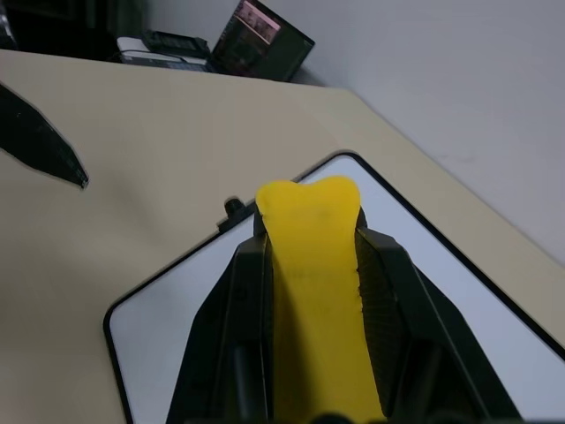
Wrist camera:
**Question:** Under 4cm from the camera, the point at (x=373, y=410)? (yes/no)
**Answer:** No.

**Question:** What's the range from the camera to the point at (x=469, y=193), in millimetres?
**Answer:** About 664mm.

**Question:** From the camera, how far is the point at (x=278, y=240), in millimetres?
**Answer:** About 95mm.

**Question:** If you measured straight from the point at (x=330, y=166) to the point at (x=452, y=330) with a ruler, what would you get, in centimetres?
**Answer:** About 16.3cm.

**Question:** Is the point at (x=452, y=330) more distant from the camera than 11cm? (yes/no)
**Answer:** No.

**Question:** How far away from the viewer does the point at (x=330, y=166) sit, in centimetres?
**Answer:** About 21.9cm.

